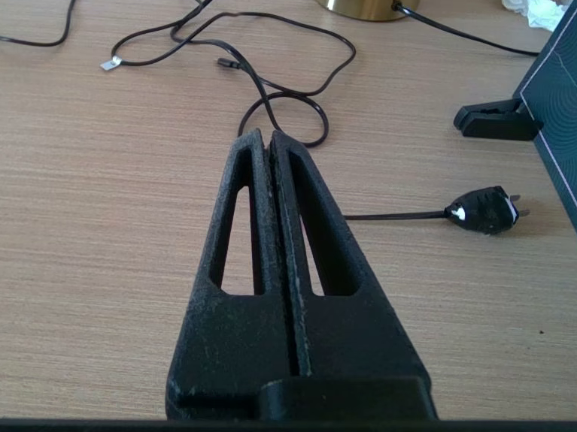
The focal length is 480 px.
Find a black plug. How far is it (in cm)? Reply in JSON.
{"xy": [483, 211], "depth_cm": 31.9}
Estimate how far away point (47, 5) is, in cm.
48.0
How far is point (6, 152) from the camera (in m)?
0.353
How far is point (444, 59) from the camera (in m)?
0.453
